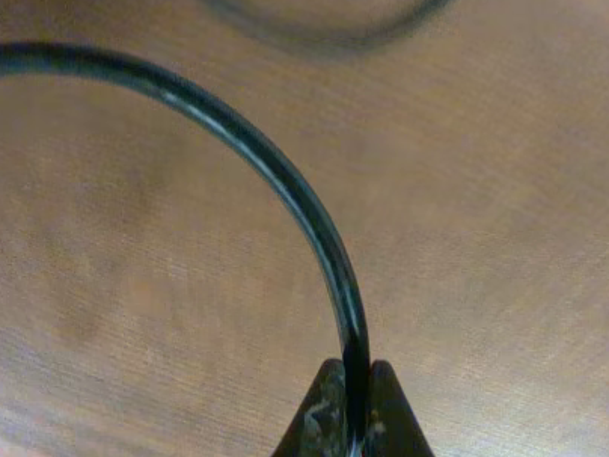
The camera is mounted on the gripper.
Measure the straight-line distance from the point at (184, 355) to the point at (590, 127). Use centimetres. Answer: ~20.5 cm
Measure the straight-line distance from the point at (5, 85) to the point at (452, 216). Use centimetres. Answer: ~18.7 cm
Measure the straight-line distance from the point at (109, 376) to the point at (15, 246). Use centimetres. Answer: ~6.2 cm
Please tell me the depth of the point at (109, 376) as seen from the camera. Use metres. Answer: ~0.204 m
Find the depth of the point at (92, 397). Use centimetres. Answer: ~20.4 cm
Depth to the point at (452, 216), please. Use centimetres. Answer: ~20.9 cm
